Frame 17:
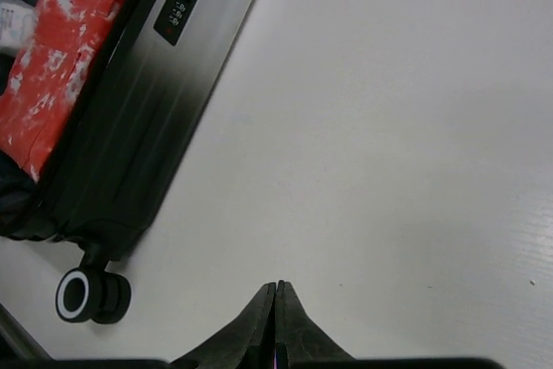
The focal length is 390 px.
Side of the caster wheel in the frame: left.
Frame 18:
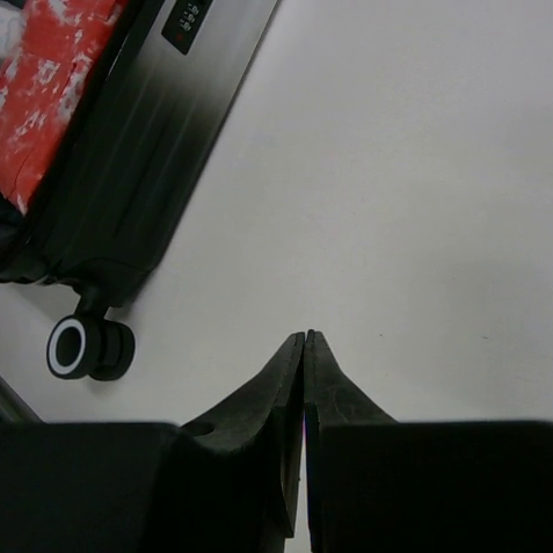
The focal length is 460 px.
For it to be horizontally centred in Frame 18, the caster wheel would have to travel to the right.
